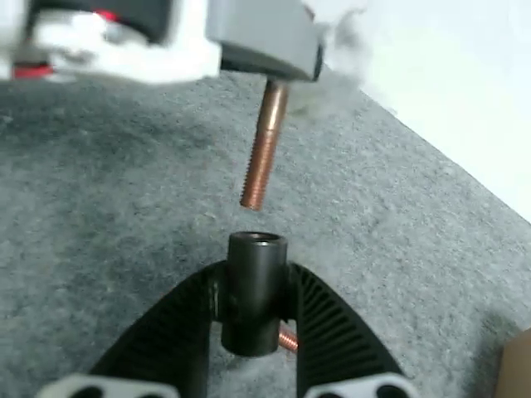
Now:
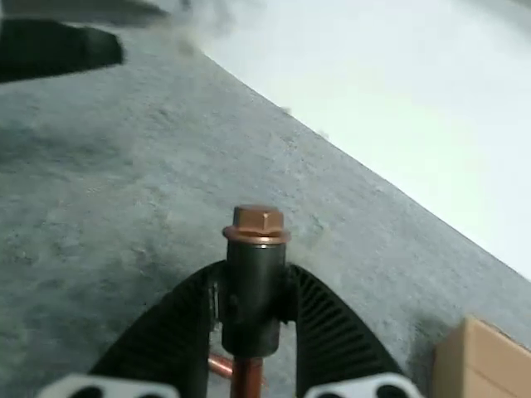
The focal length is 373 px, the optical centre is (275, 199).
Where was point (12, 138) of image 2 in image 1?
[92, 98]
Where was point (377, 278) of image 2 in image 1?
[444, 267]
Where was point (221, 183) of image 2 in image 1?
[288, 156]
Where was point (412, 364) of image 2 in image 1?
[478, 361]
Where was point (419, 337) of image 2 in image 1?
[486, 334]
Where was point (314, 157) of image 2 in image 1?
[382, 135]
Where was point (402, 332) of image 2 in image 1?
[468, 327]
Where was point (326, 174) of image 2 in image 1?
[394, 153]
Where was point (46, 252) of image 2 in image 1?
[125, 212]
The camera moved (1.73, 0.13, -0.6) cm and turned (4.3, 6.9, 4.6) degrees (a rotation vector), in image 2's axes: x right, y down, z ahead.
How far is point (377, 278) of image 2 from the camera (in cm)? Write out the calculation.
Same point in image 1: (444, 267)
Lens distortion: small
With the camera's turn undone = (444, 267) rotated by (-4.3, -6.9, -4.6) degrees = (400, 281)
Shift in x = 400 - 377 = 23 px
Pixels from centre = 400 - 275 = 125 px
Depth = (focal length * move right - pixels from centre * move ahead) / shift = (373 * 1.73 - 125 * (-0.6)) / 23 = (645.29 - (-75)) / 23 = 720.29 / 23 = 31.3 cm
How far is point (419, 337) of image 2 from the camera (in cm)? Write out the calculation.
Same point in image 1: (486, 334)
Lens distortion: small
With the camera's turn undone = (486, 334) rotated by (-4.3, -6.9, -4.6) degrees = (446, 342)
Shift in x = 446 - 419 = 27 px
Pixels from centre = 446 - 275 = 171 px
Depth = (focal length * move right - pixels from centre * move ahead) / shift = (373 * 1.73 - 171 * (-0.6)) / 27 = (645.29 - (-102.6)) / 27 = 747.89 / 27 = 27.7 cm
